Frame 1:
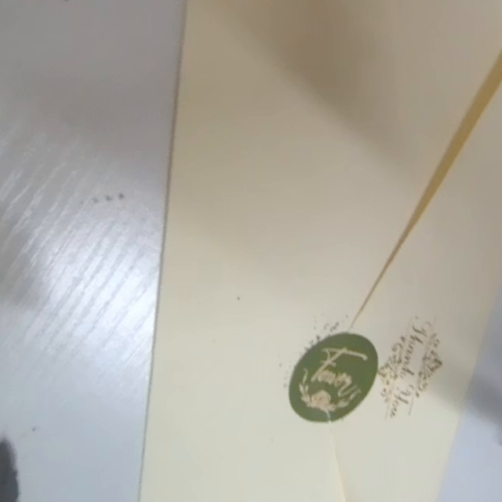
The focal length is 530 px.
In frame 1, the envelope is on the right.
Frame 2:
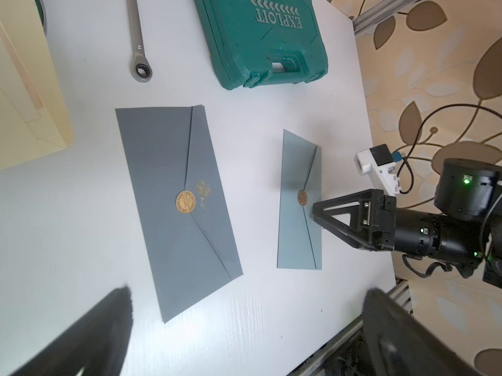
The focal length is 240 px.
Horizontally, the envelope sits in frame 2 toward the left.
